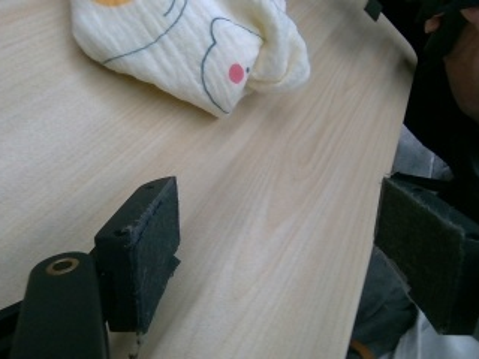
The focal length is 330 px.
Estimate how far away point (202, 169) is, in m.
0.165
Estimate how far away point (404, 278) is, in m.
0.087
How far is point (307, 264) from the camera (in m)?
0.177
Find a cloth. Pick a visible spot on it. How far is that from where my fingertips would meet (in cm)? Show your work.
Where the fingertips would meet: pixel (277, 201), depth ≈ 11.4 cm
Cloth: pixel (216, 50), depth ≈ 15.1 cm
Ahead = object depth - fingertip depth = 15.1 - 11.4 = 3.7 cm
Right of the fingertips ≈ -2.5 cm
Down from the fingertips ≈ -6.8 cm
Distance = √(ahead² + right² + down²) = √(3.7² + (-2.5)² + (-6.8)²) = 8.1 cm
